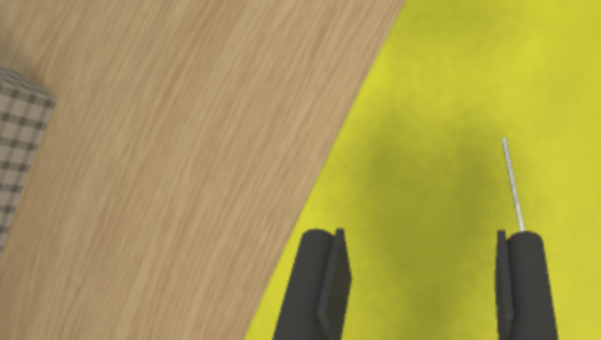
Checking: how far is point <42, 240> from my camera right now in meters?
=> around 1.415 m
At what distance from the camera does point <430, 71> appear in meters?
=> around 0.360 m
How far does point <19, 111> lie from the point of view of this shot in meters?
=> around 1.327 m
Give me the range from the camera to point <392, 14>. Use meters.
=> around 1.144 m
